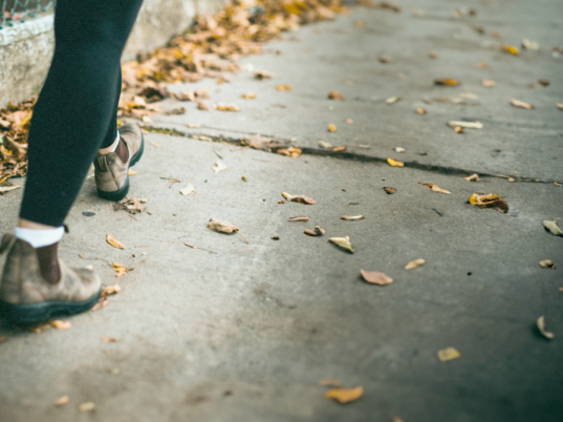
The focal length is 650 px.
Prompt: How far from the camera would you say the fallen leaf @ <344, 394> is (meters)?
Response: Around 1.413 m.

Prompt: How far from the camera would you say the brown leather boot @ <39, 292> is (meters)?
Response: Around 1.544 m.

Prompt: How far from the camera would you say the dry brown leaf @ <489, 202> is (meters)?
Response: Around 2.139 m.

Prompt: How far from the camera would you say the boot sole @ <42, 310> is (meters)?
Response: Around 1.562 m.

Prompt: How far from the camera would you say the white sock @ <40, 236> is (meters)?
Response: Around 1.488 m.

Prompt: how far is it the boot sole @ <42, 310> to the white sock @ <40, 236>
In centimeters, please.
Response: Around 19.6 cm.

